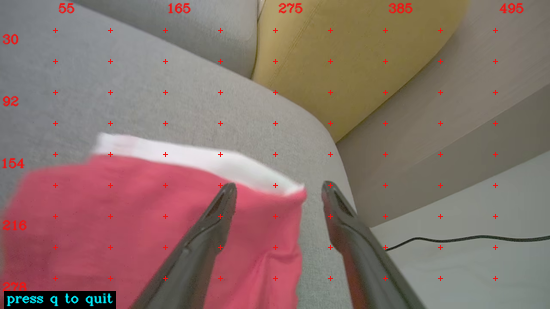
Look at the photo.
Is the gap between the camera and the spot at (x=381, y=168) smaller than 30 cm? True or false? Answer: False.
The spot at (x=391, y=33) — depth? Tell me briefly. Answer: The depth is 39.0 cm.
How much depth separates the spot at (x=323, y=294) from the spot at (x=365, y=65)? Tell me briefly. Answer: I'd say 23.1 cm.
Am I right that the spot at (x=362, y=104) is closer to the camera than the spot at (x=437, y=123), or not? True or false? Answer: False.
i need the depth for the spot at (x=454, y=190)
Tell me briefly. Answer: Approximately 57.3 cm.
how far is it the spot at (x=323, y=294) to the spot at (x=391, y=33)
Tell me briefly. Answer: About 45.8 cm, straight-line.
